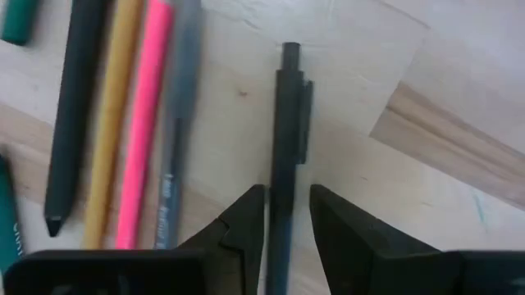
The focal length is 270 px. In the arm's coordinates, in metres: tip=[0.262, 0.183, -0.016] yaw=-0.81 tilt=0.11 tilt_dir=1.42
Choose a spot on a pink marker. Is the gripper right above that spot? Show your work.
Pink marker: at (146, 115)
Where the gripper would land: (289, 195)
Offset right in the image ≈ -0.055 m
Offset up in the image ≈ 0.032 m
Image right, in the arm's axes = (cos(yaw), sin(yaw)) = (cos(-0.81), sin(-0.81)) = (0.689, -0.724)
Image up, in the arm's axes = (-sin(yaw), cos(yaw)) = (0.724, 0.689)
Move = offset right · image right + offset up · image up = -0.055 · (0.689, -0.724) + 0.032 · (0.724, 0.689) = (-0.015, 0.062) m
New position = tip + move = (0.262, 0.183) + (-0.015, 0.062) = (0.247, 0.245) m
Length of the move = √((-0.015)² + 0.062²) = 0.064 m
Lined up (within 0.02 m)? 0.064 ≥ 0.02, so no
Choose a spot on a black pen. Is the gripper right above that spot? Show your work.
Black pen: at (75, 106)
Where the gripper would land: (289, 195)
Offset right in the image ≈ -0.081 m
Offset up in the image ≈ 0.035 m
Image right, in the arm's axes = (cos(yaw), sin(yaw)) = (cos(-0.81), sin(-0.81)) = (0.689, -0.724)
Image up, in the arm's axes = (-sin(yaw), cos(yaw)) = (0.724, 0.689)
Move = offset right · image right + offset up · image up = -0.081 · (0.689, -0.724) + 0.035 · (0.724, 0.689) = (-0.030, 0.083) m
New position = tip + move = (0.262, 0.183) + (-0.030, 0.083) = (0.232, 0.266) m
Length of the move = √((-0.030)² + 0.083²) = 0.088 m
Lined up (within 0.02 m)? 0.088 ≥ 0.02, so no
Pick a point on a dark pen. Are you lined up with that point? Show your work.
Dark pen: at (287, 140)
Where the gripper would land: (289, 195)
Offset right in the image ≈ -0.001 m
Offset up in the image ≈ 0.023 m
Image right, in the arm's axes = (cos(yaw), sin(yaw)) = (cos(-0.81), sin(-0.81)) = (0.689, -0.724)
Image up, in the arm's axes = (-sin(yaw), cos(yaw)) = (0.724, 0.689)
Move = offset right · image right + offset up · image up = -0.001 · (0.689, -0.724) + 0.023 · (0.724, 0.689) = (0.016, 0.017) m
New position = tip + move = (0.262, 0.183) + (0.016, 0.017) = (0.278, 0.200) m
Length of the move = √(0.016² + 0.017²) = 0.023 m
Lined up (within 0.02 m)? 0.023 ≥ 0.02, so no
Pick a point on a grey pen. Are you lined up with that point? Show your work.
Grey pen: at (176, 130)
Where the gripper would land: (289, 195)
Offset right in the image ≈ -0.044 m
Offset up in the image ≈ 0.026 m
Image right, in the arm's axes = (cos(yaw), sin(yaw)) = (cos(-0.81), sin(-0.81)) = (0.689, -0.724)
Image up, in the arm's axes = (-sin(yaw), cos(yaw)) = (0.724, 0.689)
Move = offset right · image right + offset up · image up = -0.044 · (0.689, -0.724) + 0.026 · (0.724, 0.689) = (-0.011, 0.050) m
New position = tip + move = (0.262, 0.183) + (-0.011, 0.050) = (0.251, 0.233) m
Length of the move = √((-0.011)² + 0.050²) = 0.051 m
Lined up (within 0.02 m)? 0.051 ≥ 0.02, so no
